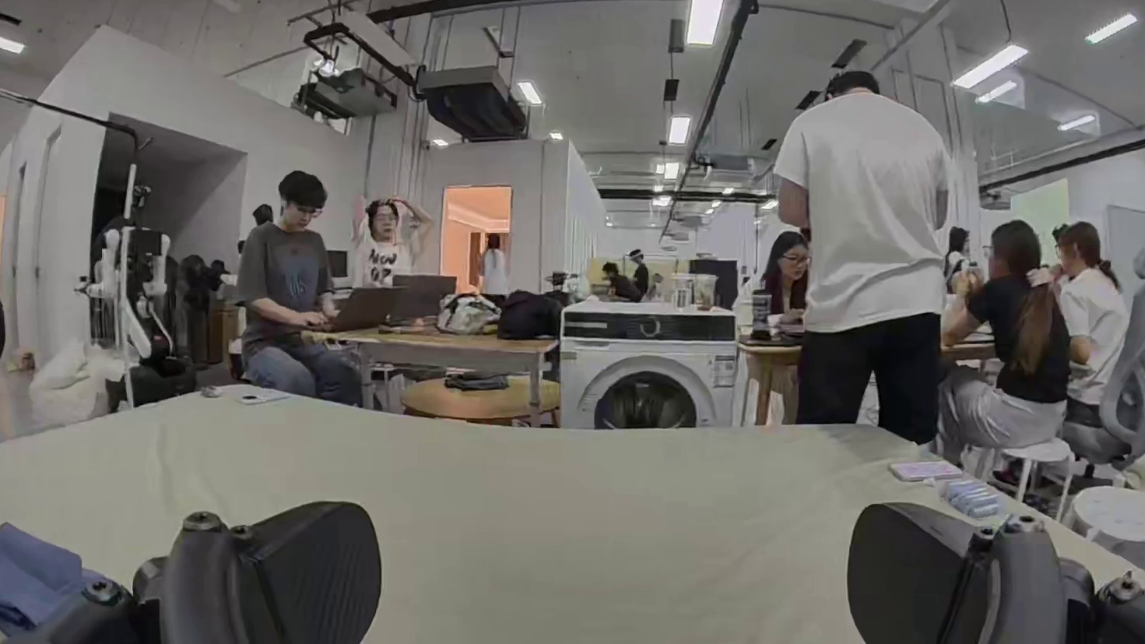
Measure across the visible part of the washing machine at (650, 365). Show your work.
Real size ≈ 58.9 cm
Opposite edges: (560, 365), (736, 365)
Size in the image = 736 - 560 = 176 px
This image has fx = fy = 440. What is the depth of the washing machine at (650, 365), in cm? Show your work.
Distance from the camera = focal length · real size / size in the image = 440 · 58.9 / 176 = 147.2 cm
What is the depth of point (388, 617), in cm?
35.0
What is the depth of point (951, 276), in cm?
330.2
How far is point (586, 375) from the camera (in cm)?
145.6
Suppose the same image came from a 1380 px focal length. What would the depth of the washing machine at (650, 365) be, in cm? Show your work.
Distance from the camera = focal length · real size / size in the image = 1380 · 58.9 / 176 = 461.8 cm
